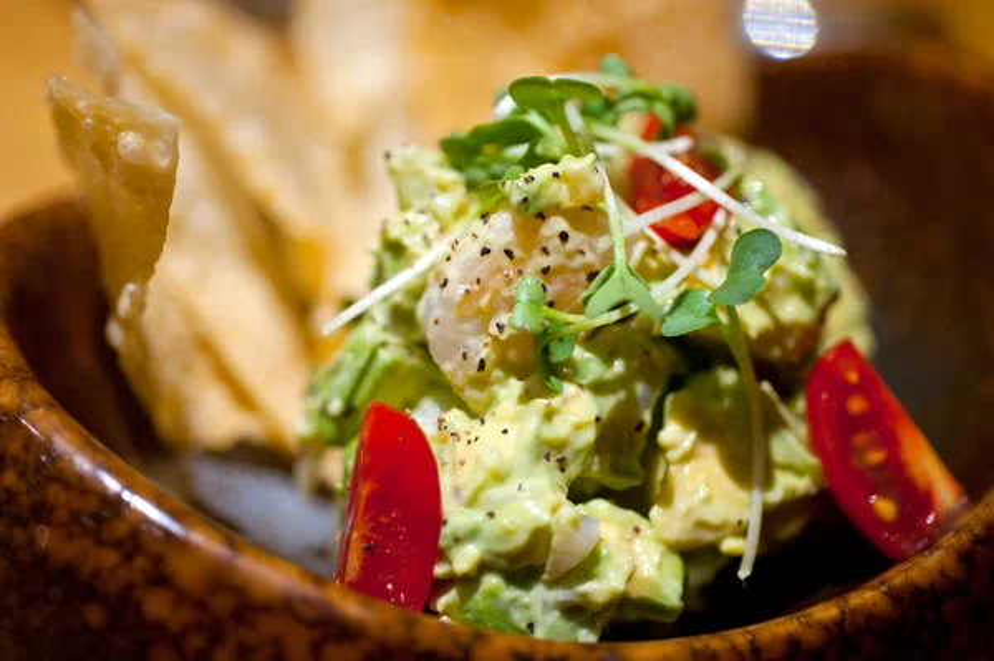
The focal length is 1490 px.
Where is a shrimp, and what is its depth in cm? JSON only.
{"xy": [492, 285], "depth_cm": 18.6}
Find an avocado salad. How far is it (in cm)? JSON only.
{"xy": [580, 365], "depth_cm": 18.5}
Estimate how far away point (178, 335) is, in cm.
25.0
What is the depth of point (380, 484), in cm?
17.6
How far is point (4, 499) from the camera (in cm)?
16.3
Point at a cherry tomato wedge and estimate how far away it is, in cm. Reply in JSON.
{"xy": [877, 456], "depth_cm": 19.7}
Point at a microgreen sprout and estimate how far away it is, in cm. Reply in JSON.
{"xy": [706, 315], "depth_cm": 18.3}
